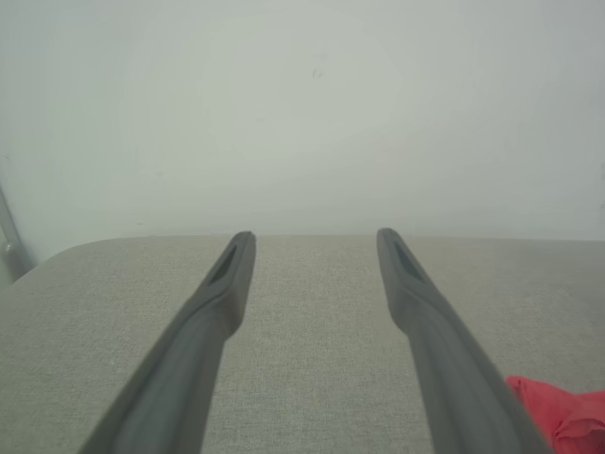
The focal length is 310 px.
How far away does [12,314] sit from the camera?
35.0cm

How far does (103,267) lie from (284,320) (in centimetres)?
26.9

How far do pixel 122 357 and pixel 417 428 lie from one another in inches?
10.05

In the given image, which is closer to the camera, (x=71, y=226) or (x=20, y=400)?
(x=20, y=400)

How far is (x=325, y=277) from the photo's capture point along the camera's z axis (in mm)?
397

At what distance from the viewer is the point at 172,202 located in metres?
0.691

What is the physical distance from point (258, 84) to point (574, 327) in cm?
60.3

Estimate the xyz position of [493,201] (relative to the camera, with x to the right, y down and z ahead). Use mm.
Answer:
(446, -59, 682)

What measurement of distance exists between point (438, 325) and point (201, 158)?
0.647 meters

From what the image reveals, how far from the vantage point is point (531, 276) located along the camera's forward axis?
0.399 metres

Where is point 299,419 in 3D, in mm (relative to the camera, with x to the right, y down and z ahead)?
(-2, 145, 236)

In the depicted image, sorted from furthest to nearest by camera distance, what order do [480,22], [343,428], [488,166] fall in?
[488,166], [480,22], [343,428]

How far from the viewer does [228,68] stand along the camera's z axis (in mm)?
571

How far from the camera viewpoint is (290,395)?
0.829ft

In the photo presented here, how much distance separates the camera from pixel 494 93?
0.582 m

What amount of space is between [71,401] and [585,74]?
944mm

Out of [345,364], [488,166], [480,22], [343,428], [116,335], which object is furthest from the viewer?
[488,166]

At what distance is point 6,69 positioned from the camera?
0.573 metres

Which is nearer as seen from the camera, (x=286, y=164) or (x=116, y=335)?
(x=116, y=335)

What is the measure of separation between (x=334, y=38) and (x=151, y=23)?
321mm

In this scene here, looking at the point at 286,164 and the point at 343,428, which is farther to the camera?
the point at 286,164

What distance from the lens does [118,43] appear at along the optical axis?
0.555 metres

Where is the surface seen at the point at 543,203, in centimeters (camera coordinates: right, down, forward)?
(58.1, -5.6, 68.6)
